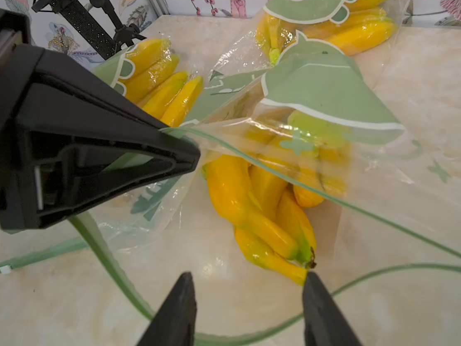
Question: What is the forward (approach-axis) distance from the jaw tips to the banana at (258, 251)?
Answer: approximately 0.08 meters

